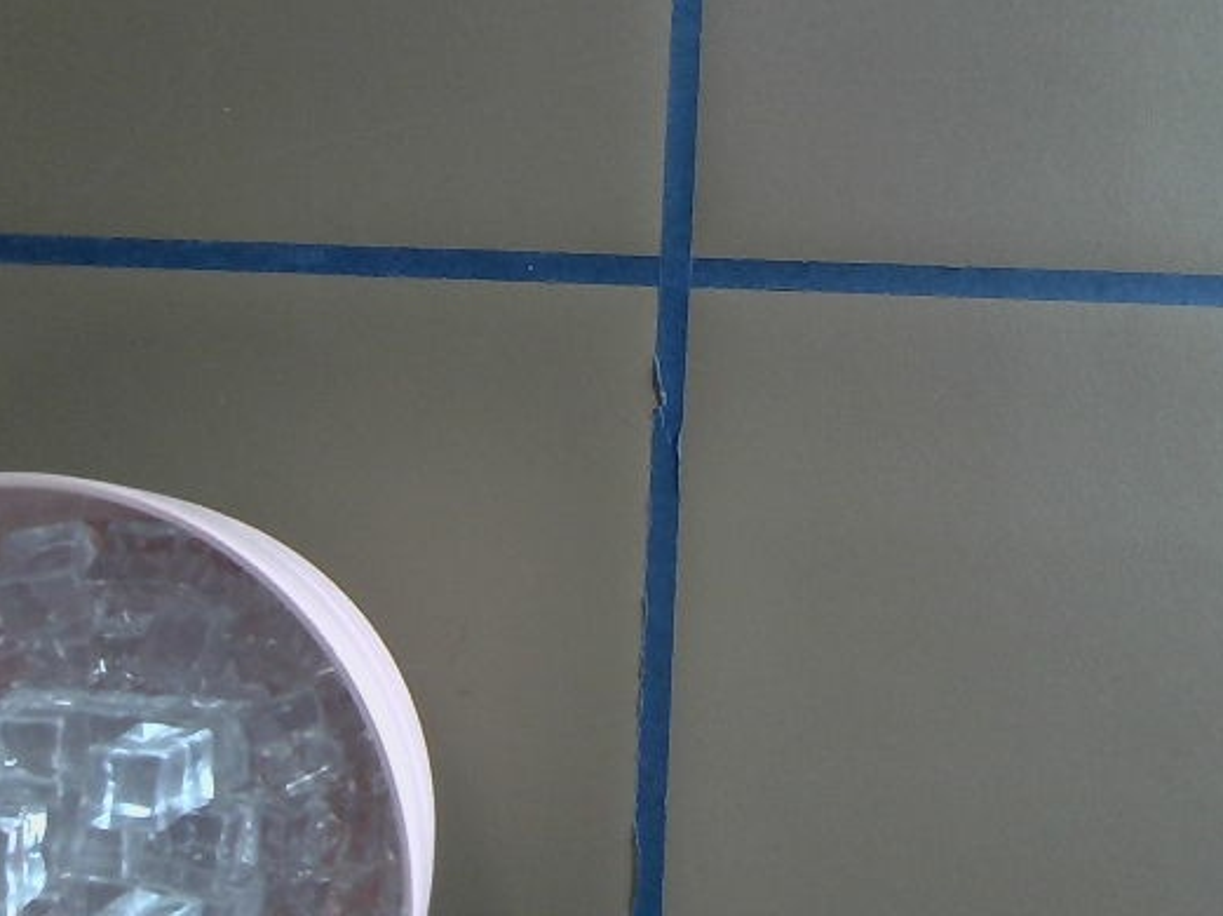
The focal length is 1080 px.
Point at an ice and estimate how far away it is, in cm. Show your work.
Location: (153, 773)
Opposite edges: (90, 777), (212, 777)
Span in pixels = 212 - 90 = 122 px
Physical span ~ 3.4 cm
Distance = focal length * physical span / span in pixels = 1080 * 3.4 / 122 = 30.1 cm
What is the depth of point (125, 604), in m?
0.310
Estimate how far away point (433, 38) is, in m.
0.362
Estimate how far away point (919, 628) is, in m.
0.351
